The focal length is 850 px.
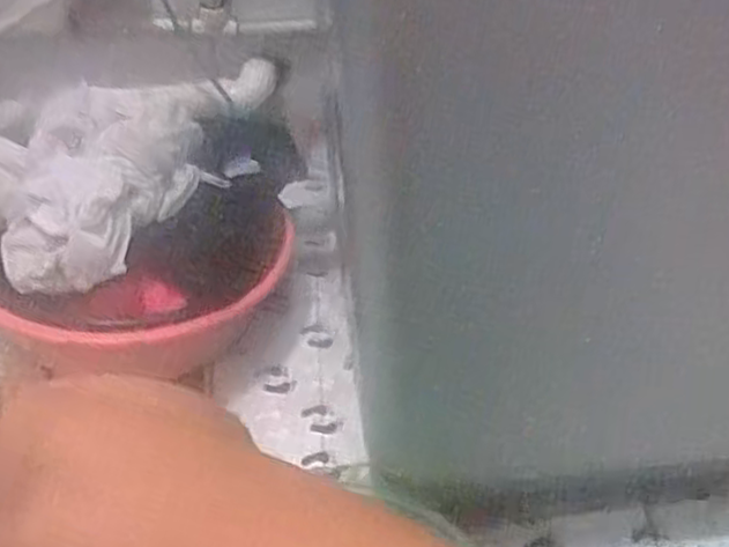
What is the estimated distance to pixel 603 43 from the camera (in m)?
0.703

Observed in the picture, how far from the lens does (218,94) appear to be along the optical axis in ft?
3.948

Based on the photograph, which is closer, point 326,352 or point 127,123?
point 127,123

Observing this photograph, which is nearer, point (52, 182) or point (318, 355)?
point (52, 182)

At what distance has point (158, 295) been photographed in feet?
2.805

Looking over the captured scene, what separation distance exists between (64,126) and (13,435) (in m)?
0.704

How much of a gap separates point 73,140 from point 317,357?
35.9 centimetres

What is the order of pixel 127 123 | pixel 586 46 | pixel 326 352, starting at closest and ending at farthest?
pixel 586 46
pixel 127 123
pixel 326 352

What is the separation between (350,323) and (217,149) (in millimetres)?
258

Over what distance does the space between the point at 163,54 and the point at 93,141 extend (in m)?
0.366

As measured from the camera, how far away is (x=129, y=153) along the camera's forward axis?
883 millimetres

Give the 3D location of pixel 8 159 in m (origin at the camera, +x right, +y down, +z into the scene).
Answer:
(-0.348, -0.112, 0.854)

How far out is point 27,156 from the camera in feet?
2.808

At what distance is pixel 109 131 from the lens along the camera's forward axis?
2.915ft

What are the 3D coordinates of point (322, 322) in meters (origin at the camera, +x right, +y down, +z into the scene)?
(-0.050, 0.058, 1.029)

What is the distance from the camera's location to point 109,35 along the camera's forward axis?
1.211m

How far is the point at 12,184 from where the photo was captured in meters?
0.835

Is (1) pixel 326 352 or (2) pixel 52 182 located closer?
(2) pixel 52 182

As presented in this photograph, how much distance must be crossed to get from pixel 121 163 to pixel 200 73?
0.417 metres

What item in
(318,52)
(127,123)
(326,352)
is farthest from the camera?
(318,52)

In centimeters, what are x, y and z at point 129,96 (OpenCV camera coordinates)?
(-24.7, -18.7, 91.4)

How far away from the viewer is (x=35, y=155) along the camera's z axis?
85.9 centimetres

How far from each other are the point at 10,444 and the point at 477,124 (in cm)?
83.4
